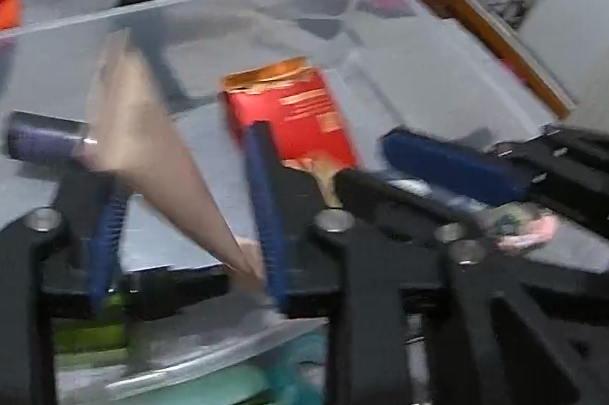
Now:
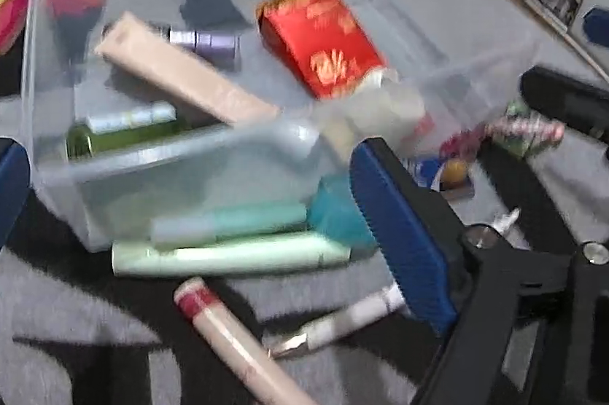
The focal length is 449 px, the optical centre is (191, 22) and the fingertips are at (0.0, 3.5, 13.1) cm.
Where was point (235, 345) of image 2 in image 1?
out of view
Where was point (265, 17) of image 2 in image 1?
[229, 96]
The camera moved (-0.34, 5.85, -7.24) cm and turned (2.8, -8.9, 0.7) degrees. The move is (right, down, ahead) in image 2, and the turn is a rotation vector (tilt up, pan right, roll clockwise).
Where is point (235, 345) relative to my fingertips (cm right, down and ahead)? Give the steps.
In image 1: out of view, so can't triangulate
Depth ≈ 14.2 cm
Right of the camera ≈ 1.7 cm
Down from the camera ≈ 12.7 cm
From the fingertips = (right, down, depth) − fingertips = (1.7, 12.7, 14.2) − (0.0, 3.5, 13.1) = (1.7, 9.2, 1.1) cm
Between the fingers? no
